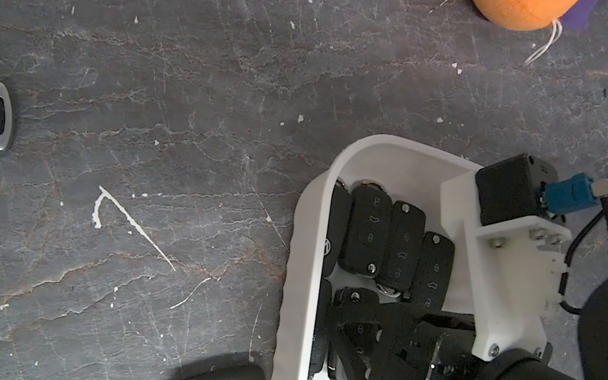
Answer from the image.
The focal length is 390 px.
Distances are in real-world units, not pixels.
(1) How far is pixel (487,329) from pixel (603,294)? No need to be exact. Reply in plain English.
Solution: I'd say 0.08 m.
(2) How far is pixel (533,108) from pixel (40,329)? No need to be exact. Reply in plain English.
Solution: I'd say 0.47 m.
(3) How far is pixel (364,82) from pixel (68,110)? No need to be exact. Reply in plain English.
Solution: I'd say 0.23 m.
(4) Quick one: depth of pixel (40,329)? No need to be exact. Reply in plain English.
Solution: Its depth is about 0.20 m.
(5) Of the two, pixel (533,108) and pixel (364,82), which is closest to the camera? Reply in plain English.
Solution: That's pixel (364,82).
(6) Estimate depth: pixel (487,329). No need to be exact. Reply in plain English.
Solution: Approximately 0.19 m.
